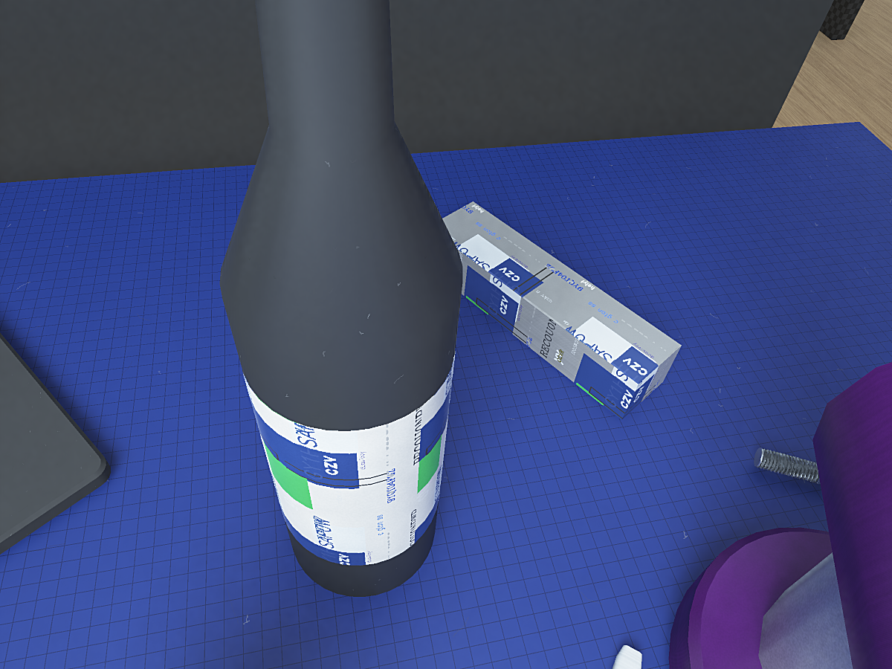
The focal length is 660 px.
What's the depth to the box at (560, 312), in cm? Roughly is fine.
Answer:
41 cm
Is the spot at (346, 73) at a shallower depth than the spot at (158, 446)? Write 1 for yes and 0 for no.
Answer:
1
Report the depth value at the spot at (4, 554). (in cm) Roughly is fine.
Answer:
33 cm
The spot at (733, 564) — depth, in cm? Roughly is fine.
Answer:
31 cm
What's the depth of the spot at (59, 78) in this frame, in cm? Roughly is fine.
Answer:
58 cm
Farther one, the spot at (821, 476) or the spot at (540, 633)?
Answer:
the spot at (540, 633)
